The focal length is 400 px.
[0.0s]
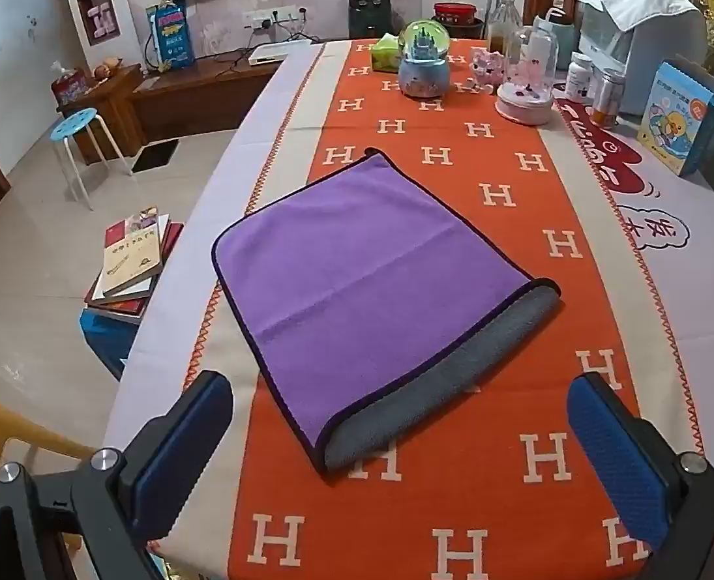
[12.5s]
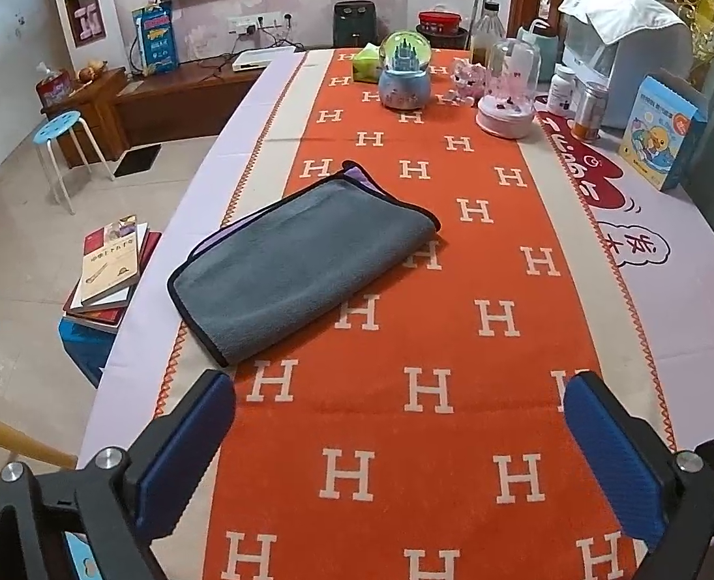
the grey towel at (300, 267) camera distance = 18 inches
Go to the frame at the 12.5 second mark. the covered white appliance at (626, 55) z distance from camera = 20 inches
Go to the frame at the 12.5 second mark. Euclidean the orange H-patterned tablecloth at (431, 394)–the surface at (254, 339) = 7 inches
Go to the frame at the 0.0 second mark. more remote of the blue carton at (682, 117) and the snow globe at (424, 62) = the snow globe
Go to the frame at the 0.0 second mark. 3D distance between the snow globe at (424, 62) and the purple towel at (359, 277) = 18 inches
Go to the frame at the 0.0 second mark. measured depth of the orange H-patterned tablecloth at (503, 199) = 20 inches
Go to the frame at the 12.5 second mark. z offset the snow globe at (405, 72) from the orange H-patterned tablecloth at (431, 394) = 11 inches
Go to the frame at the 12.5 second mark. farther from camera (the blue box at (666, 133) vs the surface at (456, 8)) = the surface at (456, 8)
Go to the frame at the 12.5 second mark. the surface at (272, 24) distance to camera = 76 inches
